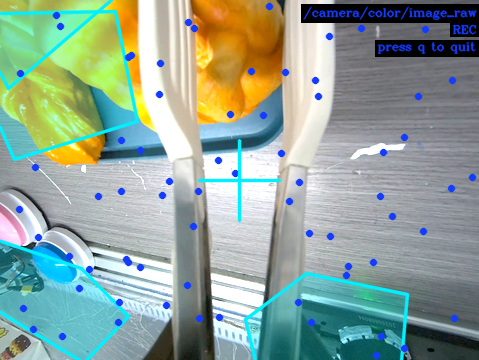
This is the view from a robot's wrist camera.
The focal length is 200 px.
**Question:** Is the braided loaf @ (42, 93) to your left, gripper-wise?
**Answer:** Yep.

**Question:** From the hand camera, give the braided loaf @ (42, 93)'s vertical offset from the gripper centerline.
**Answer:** Up 2.9 inches.

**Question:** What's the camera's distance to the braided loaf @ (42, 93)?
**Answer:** 6.3 inches.

